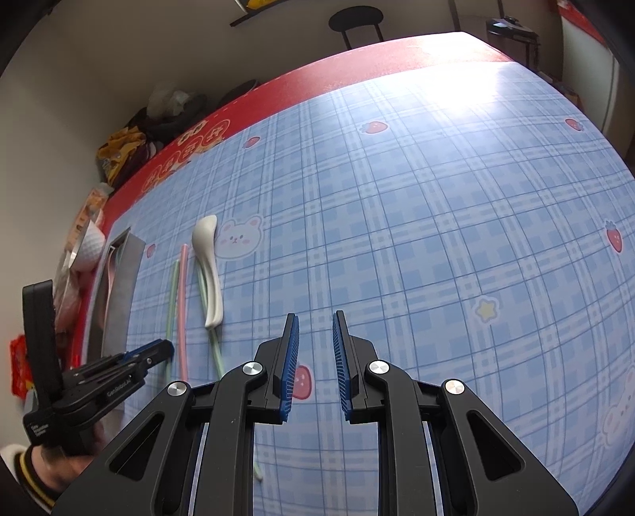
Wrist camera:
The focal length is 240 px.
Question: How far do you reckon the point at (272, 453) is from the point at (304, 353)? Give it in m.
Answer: About 0.082 m

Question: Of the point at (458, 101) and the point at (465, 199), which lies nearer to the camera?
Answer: The point at (465, 199)

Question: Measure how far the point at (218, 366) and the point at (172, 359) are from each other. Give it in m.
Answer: About 0.077 m

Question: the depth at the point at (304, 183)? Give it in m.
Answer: About 0.233 m

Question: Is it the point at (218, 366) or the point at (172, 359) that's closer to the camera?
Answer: The point at (218, 366)

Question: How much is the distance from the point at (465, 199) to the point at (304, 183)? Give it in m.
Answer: About 0.150 m

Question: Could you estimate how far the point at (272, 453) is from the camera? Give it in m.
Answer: About 0.137 m

